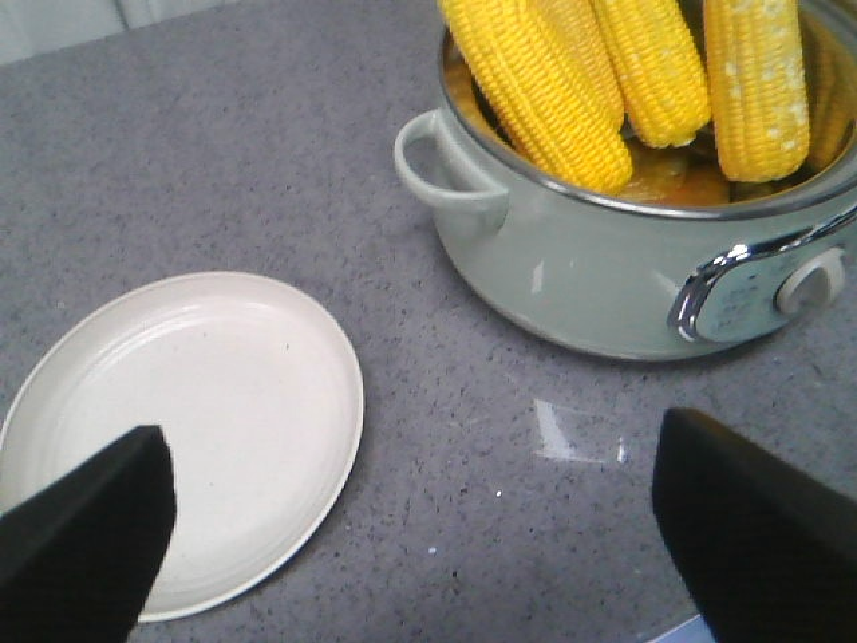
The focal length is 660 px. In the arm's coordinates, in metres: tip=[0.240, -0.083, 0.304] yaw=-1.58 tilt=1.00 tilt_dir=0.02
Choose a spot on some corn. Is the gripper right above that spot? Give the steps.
Corn: at (754, 52)
Going straight down, the gripper lands: below the picture
Offset right in the picture ~ 0.182 m
Offset up in the picture ~ 0.270 m
Picture right, in the arm's axes = (cos(yaw), sin(yaw)) = (cos(-1.58), sin(-1.58)) = (-0.009, -1.000)
Picture up, in the arm's axes = (-sin(yaw), cos(yaw)) = (1.000, -0.009)
Move = offset right * picture right + offset up * picture up = 0.182 * (-0.009, -1.000) + 0.270 * (1.000, -0.009) = (0.268, -0.184) m
Target = tip + move = (0.240, -0.083) + (0.268, -0.184) = (0.508, -0.267) m
Distance to move = sqrt(0.268**2 + (-0.184)**2) = 0.325 m
Lined up (within 0.02 m)? 0.325 >= 0.02, so no
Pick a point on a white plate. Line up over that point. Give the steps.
White plate: at (230, 361)
Going straight down, the gripper lands: below the picture
Offset right in the picture ~ -0.118 m
Offset up in the picture ~ 0.157 m
Picture right, in the arm's axes = (cos(yaw), sin(yaw)) = (cos(-1.58), sin(-1.58)) = (-0.009, -1.000)
Picture up, in the arm's axes = (-sin(yaw), cos(yaw)) = (1.000, -0.009)
Move = offset right * picture right + offset up * picture up = -0.118 * (-0.009, -1.000) + 0.157 * (1.000, -0.009) = (0.158, 0.117) m
Target = tip + move = (0.240, -0.083) + (0.158, 0.117) = (0.398, 0.034) m
Distance to move = sqrt(0.158**2 + 0.117**2) = 0.197 m
Lined up already (within 0.02 m)? 0.197 >= 0.02, so no
